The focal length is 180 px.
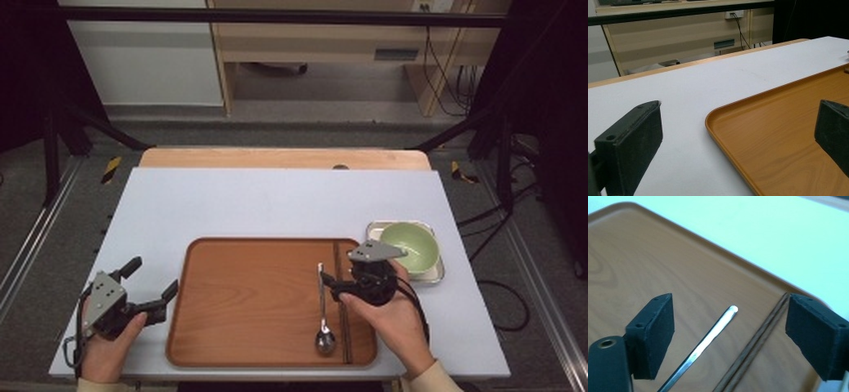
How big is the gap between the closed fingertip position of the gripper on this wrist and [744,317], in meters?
0.076

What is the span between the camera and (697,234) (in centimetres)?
25.0

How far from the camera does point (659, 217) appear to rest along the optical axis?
0.281m

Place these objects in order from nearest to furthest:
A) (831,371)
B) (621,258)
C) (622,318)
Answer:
(831,371) → (622,318) → (621,258)

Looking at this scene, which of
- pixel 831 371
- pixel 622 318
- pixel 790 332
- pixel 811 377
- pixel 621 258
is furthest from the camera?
pixel 621 258

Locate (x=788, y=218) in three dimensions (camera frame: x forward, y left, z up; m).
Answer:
(0.298, -0.117, 0.127)

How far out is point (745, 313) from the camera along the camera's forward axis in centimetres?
18.6

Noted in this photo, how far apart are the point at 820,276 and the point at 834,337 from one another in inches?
6.97

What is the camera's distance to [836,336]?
0.223 feet

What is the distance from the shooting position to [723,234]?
271mm

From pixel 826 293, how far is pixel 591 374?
225 mm

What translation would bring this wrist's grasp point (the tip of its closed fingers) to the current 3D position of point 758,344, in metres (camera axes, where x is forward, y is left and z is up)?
(0.054, -0.030, -0.040)

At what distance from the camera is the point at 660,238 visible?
26.1cm

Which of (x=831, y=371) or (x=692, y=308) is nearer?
(x=831, y=371)

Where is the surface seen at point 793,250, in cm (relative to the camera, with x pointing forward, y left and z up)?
(25.0, -10.5, 6.1)

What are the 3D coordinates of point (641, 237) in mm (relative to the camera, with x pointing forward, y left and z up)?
(263, 116, 84)

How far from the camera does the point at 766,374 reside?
0.151 m

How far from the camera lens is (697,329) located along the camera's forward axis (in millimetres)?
175

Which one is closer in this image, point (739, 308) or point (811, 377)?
point (811, 377)

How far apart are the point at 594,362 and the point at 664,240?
0.231 meters

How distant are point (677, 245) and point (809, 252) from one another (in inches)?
7.30

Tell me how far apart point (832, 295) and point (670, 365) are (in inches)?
7.49

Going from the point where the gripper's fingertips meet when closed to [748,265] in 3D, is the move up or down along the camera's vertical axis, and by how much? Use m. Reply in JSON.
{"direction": "up", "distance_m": 0.041}

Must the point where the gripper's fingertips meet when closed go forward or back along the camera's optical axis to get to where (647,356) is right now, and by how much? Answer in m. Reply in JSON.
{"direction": "back", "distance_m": 0.045}

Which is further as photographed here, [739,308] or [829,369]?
[739,308]

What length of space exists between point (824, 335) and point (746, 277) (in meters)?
0.147

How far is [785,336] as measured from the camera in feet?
0.560
